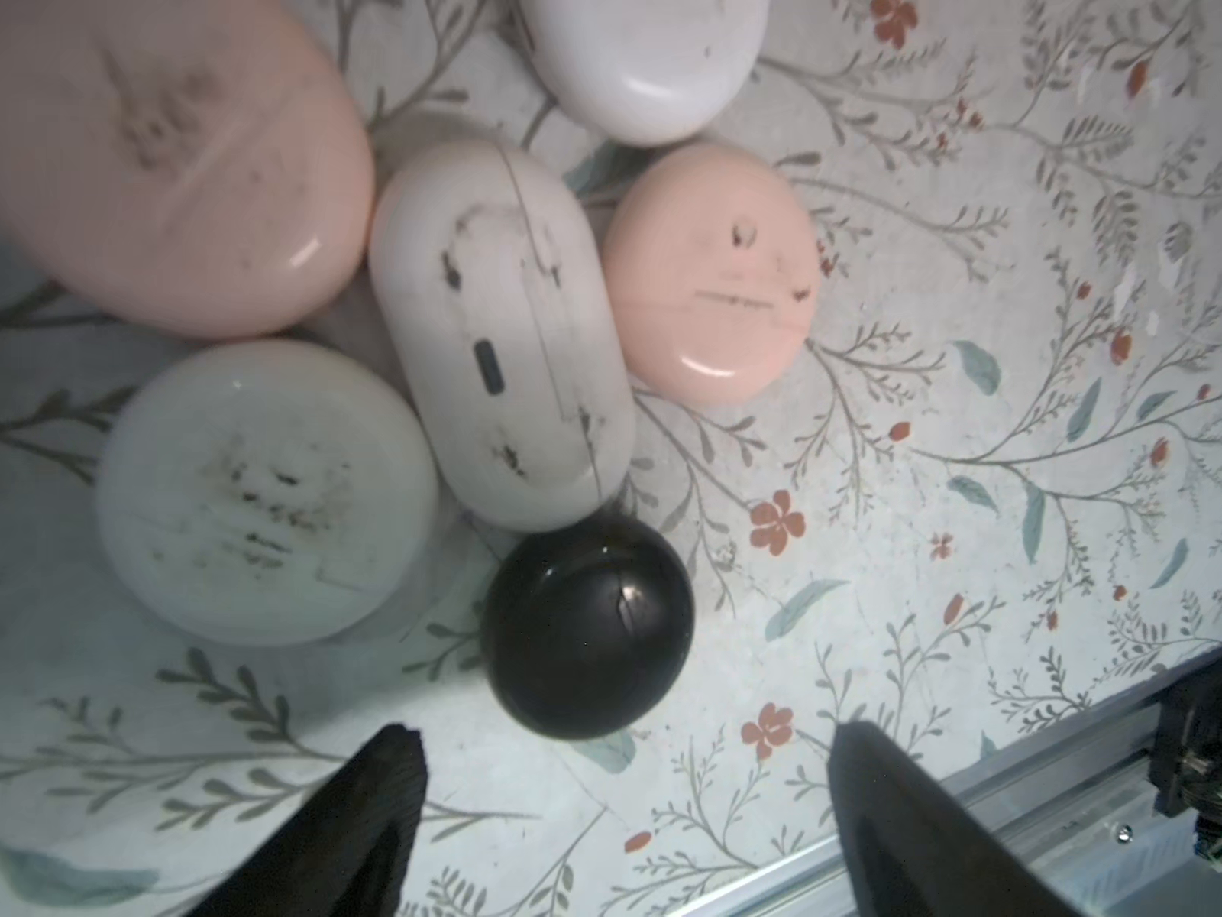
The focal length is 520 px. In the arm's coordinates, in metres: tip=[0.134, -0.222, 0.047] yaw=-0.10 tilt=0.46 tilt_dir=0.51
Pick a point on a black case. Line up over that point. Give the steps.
Black case: at (587, 626)
Going straight down, the gripper lands at: (591, 692)
Offset right in the image ≈ -0.001 m
Offset up in the image ≈ 0.015 m
Image right, in the arm's axes = (cos(yaw), sin(yaw)) = (cos(-0.10), sin(-0.10)) = (0.995, -0.100)
Image up, in the arm's axes = (-sin(yaw), cos(yaw)) = (0.100, 0.995)
Move = offset right × image right + offset up × image up = -0.001 × (0.995, -0.100) + 0.015 × (0.100, 0.995) = (0.001, 0.015) m
New position = tip + move = (0.134, -0.222) + (0.001, 0.015) = (0.135, -0.207) m
Distance to move = √(0.001² + 0.015²) = 0.015 m
Lined up before moving (within 0.02 m)? 0.015 < 0.02, so yes
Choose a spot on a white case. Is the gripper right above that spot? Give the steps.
White case: at (499, 334)
Going straight down, the gripper lands at: (591, 692)
Offset right in the image ≈ -0.016 m
Offset up in the image ≈ 0.071 m
Image right, in the arm's axes = (cos(yaw), sin(yaw)) = (cos(-0.10), sin(-0.10)) = (0.995, -0.100)
Image up, in the arm's axes = (-sin(yaw), cos(yaw)) = (0.100, 0.995)
Move = offset right × image right + offset up × image up = -0.016 × (0.995, -0.100) + 0.071 × (0.100, 0.995) = (-0.009, 0.072) m
New position = tip + move = (0.134, -0.222) + (-0.009, 0.072) = (0.125, -0.150) m
Distance to move = √((-0.009)² + 0.072²) = 0.073 m
Lined up (within 0.02 m)? 0.073 ≥ 0.02, so no
